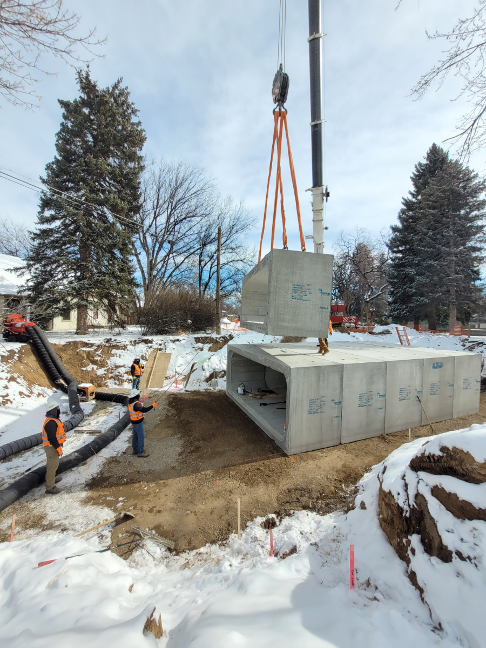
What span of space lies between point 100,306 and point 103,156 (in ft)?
31.3

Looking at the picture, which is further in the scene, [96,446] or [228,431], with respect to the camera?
[228,431]

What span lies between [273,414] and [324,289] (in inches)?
163

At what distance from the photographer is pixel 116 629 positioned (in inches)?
84.7

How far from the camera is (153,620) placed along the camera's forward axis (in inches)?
90.4

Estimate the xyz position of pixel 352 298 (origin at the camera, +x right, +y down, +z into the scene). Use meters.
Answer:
(13.52, -3.10, 33.56)

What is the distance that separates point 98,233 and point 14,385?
32.4ft

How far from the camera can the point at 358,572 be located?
288 centimetres

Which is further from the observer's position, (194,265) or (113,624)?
(194,265)

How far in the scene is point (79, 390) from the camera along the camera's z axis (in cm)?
1023

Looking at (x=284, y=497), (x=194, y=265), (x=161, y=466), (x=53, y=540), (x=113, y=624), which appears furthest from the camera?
(x=194, y=265)

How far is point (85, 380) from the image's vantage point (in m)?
11.9

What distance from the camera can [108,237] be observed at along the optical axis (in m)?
16.1

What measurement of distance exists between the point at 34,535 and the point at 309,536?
4.14 m

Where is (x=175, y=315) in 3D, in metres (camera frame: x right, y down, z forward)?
(-4.32, -0.57, 17.31)

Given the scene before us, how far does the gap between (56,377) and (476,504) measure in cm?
1236

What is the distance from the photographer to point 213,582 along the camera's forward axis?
3.16 m

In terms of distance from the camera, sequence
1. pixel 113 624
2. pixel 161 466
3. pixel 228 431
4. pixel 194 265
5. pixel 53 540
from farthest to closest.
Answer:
pixel 194 265 > pixel 228 431 > pixel 161 466 > pixel 53 540 > pixel 113 624

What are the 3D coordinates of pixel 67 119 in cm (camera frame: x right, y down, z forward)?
(-1055, -1227, 1630)

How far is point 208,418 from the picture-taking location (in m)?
8.88

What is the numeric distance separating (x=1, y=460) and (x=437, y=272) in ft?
93.7

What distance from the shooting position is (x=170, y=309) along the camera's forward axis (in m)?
17.2

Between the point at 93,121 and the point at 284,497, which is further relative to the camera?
the point at 93,121
